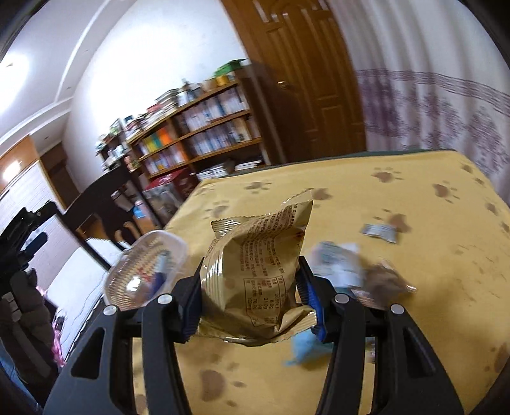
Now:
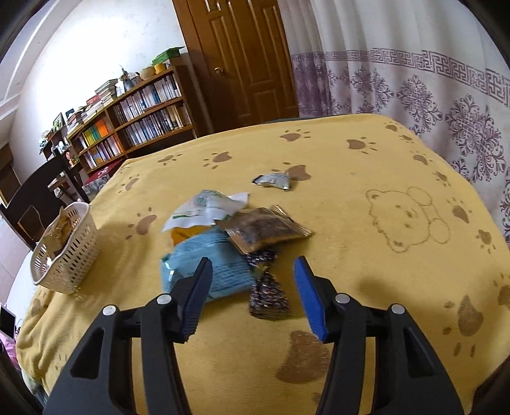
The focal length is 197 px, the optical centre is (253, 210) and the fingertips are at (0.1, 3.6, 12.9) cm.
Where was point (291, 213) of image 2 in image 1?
[400, 270]
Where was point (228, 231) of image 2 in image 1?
[355, 291]
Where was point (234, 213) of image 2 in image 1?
[363, 275]
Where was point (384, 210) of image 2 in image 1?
[467, 266]
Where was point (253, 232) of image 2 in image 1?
[375, 292]
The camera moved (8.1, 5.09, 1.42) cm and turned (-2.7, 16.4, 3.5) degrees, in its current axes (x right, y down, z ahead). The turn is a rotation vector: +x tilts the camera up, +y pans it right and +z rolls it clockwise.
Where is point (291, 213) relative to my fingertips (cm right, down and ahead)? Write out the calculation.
Same point in image 1: (400, 270)
Lens distortion: too large to triangulate
Depth by eye ~ 22.6 cm
Right of the camera = (x - centre x) * depth / focal length = (291 - 253) * 22.6 / 197 = 4.4 cm
Down from the camera = (y - centre y) * depth / focal length = (213 - 210) * 22.6 / 197 = 0.3 cm
From the fingertips = (right, down, depth) - fingertips = (4.4, 0.3, 22.6) - (0.1, 3.6, 12.9) = (4.3, -3.3, 9.7) cm
Between the fingers? no
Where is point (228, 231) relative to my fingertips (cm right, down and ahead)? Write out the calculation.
Same point in image 1: (355, 291)
Lens distortion: too large to triangulate
Depth by eye ~ 16.6 cm
Right of the camera = (x - centre x) * depth / focal length = (228 - 253) * 16.6 / 197 = -2.1 cm
Down from the camera = (y - centre y) * depth / focal length = (231 - 210) * 16.6 / 197 = 1.8 cm
From the fingertips = (right, down, depth) - fingertips = (-2.1, 1.8, 16.6) - (0.1, 3.6, 12.9) = (-2.2, -1.8, 3.7) cm
Between the fingers? no
